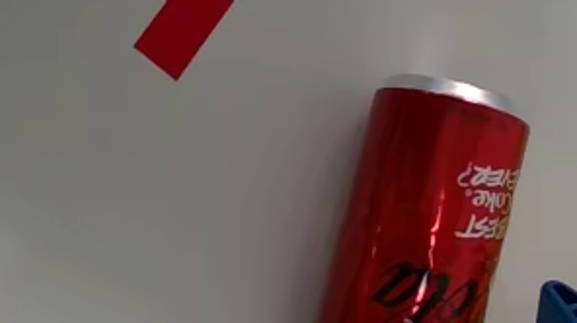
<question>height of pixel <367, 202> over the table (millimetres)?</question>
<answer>roughly 36 mm</answer>
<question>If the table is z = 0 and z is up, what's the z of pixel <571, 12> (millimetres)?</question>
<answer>roughly 0 mm</answer>
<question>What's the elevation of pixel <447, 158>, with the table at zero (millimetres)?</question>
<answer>roughly 52 mm</answer>
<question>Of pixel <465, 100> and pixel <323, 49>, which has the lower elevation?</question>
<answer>pixel <323, 49></answer>
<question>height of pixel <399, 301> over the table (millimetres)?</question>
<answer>roughly 50 mm</answer>
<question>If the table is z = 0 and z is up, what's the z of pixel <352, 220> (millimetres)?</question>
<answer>roughly 31 mm</answer>
